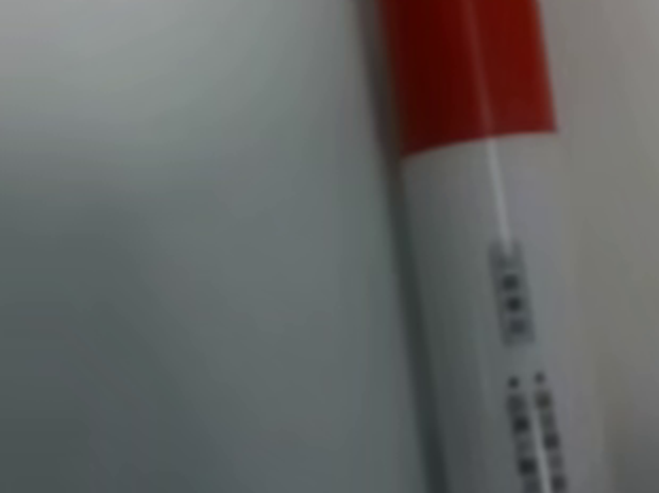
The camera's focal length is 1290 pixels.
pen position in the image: (498, 283)
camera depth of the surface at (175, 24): 13.1 cm
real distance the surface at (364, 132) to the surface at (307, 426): 3.0 cm
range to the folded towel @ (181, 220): Not visible
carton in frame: No
